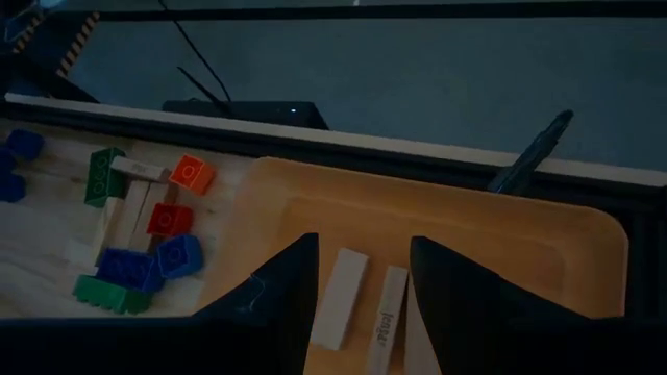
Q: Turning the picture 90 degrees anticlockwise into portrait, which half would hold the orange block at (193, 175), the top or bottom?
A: bottom
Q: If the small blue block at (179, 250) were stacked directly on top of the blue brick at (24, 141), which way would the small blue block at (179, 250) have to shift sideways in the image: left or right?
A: left
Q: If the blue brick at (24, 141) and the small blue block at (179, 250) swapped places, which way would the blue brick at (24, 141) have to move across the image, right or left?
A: right
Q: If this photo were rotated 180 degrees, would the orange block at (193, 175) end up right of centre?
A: yes
